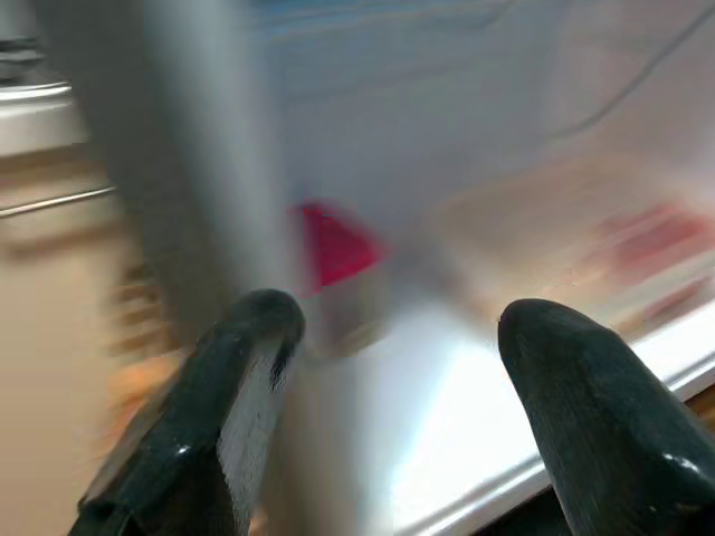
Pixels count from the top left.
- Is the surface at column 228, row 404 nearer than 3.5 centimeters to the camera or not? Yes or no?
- No
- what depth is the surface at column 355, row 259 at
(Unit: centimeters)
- Somewhere near 26.3 centimeters.
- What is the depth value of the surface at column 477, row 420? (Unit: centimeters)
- 24.9 centimeters from the camera.
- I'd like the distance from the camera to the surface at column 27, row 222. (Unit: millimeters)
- 462 millimeters.
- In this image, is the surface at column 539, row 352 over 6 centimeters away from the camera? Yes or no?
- Yes
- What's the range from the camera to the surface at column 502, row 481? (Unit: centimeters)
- Looks like 22.4 centimeters.
